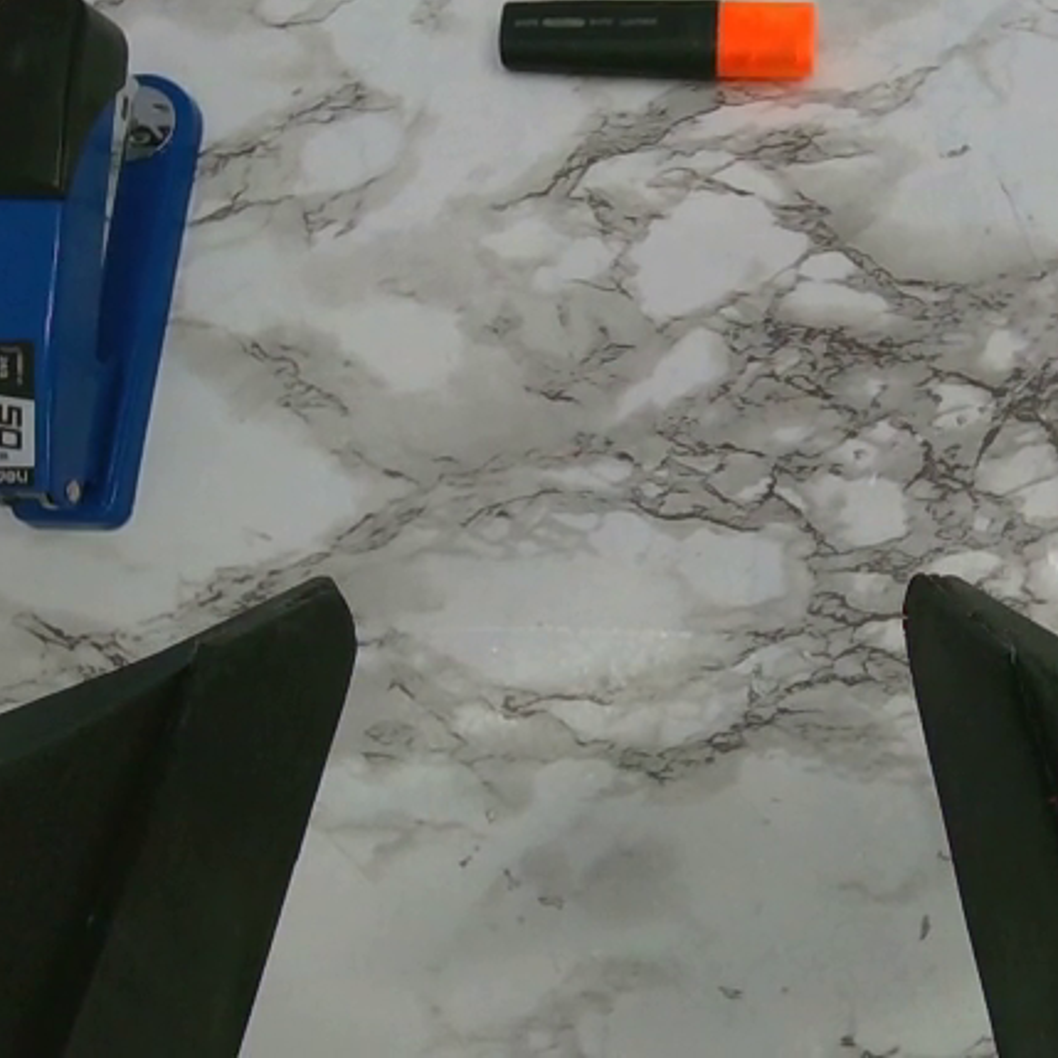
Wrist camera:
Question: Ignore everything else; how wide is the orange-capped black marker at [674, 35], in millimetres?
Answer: ~24 millimetres

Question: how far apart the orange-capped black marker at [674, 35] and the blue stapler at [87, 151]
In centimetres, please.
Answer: ~18.0 centimetres

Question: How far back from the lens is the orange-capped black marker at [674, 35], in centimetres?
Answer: ~31.6 centimetres

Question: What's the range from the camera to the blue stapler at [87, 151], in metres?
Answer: ~0.269 metres

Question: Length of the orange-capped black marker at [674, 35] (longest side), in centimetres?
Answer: ~10.4 centimetres

